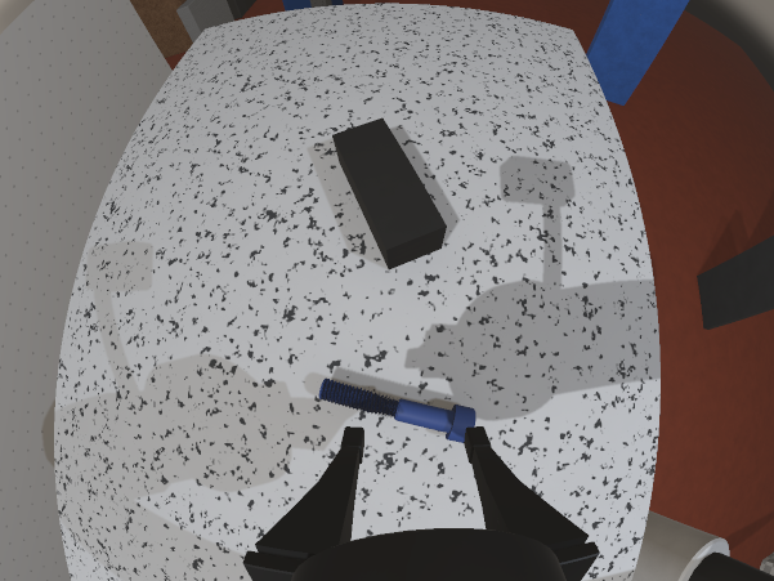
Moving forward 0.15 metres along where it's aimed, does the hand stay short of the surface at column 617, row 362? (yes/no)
No

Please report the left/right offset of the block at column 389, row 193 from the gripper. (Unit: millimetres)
14 millimetres left

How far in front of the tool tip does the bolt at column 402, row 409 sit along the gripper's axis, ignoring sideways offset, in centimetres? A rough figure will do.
~5 centimetres

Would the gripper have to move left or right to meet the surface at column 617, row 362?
Right

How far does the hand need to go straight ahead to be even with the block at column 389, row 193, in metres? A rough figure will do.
~0.11 metres

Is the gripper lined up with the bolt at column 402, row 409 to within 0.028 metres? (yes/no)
Yes

